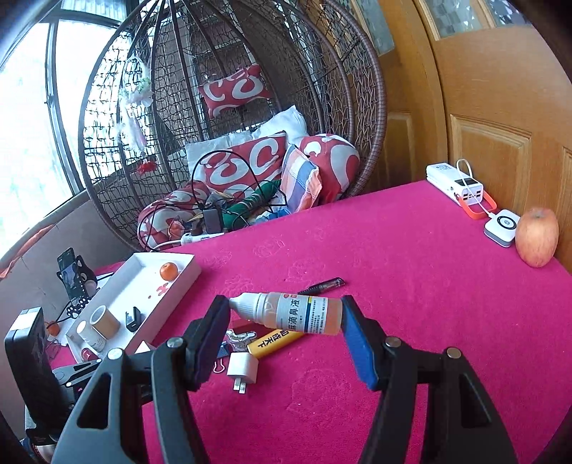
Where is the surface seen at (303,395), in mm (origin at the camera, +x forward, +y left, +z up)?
(177, -19, -152)

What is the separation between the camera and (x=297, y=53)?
2.190 feet

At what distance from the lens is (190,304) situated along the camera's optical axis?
340 mm

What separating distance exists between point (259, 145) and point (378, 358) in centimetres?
90.3

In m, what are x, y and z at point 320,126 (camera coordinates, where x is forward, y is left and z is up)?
(0.779, -0.143, 0.450)

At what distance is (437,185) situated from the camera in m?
0.39

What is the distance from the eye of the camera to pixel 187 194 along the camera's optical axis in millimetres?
731

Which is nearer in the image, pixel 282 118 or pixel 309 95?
pixel 309 95

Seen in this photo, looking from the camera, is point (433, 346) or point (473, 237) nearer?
point (433, 346)

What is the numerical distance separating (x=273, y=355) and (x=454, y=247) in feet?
0.97

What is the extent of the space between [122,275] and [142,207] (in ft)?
1.19

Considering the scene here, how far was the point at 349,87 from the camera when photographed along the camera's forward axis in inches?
22.17

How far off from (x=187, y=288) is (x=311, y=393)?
0.29 meters

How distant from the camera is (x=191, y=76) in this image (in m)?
0.76

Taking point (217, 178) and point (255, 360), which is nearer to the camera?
point (255, 360)

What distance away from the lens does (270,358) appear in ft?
0.74

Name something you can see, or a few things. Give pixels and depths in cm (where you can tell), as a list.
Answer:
- apple (536,236)
- white power bank (456,184): 32.2 cm
- small dropper bottle (286,313): 10.5 cm

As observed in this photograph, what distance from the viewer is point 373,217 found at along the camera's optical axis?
0.39 meters
